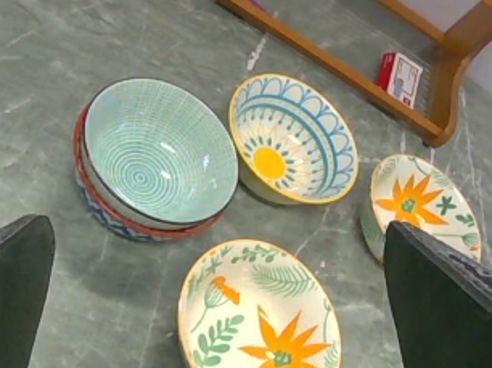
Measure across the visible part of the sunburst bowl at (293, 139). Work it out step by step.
Actual size ≈ 11.2 cm
Opposite edges: (278, 74), (307, 202)
Size in pixels = √((307 − 278)² + (202 − 74)²) = 131 px
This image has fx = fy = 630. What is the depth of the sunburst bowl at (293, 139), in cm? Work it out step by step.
Distance from the camera = focal length × actual size ÷ size in pixels = 630 × 11.2 ÷ 131 = 53.9 cm
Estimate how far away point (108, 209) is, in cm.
39.4
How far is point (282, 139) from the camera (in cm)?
55.9
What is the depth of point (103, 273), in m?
0.430
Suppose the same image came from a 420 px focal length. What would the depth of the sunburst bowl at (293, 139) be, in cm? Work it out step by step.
Distance from the camera = focal length × actual size ÷ size in pixels = 420 × 11.2 ÷ 131 = 35.9 cm
